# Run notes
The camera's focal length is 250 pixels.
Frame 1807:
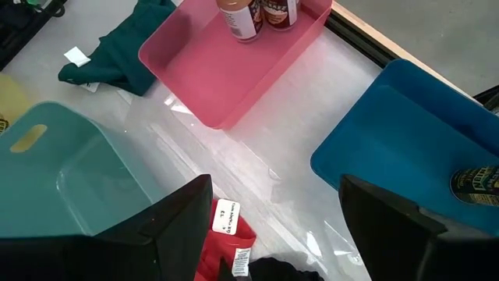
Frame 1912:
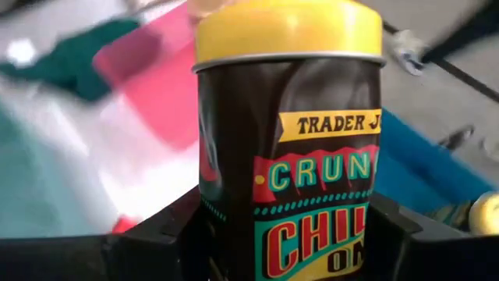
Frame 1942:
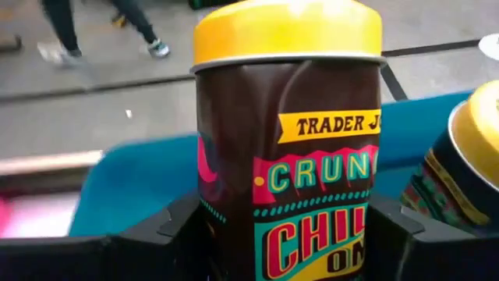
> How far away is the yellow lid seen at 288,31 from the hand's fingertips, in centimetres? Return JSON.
{"result_cm": 6.8}
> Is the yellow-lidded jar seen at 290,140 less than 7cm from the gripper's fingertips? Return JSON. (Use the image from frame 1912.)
{"result": true}
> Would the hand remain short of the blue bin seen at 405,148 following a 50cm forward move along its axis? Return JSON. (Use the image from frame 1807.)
{"result": false}
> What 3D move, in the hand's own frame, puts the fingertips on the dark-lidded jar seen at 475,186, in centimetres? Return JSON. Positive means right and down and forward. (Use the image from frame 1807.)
{"right_cm": 25.0, "down_cm": 9.9, "forward_cm": 16.5}
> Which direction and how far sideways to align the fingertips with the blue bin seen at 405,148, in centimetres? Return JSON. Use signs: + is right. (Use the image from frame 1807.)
{"right_cm": 20.8}
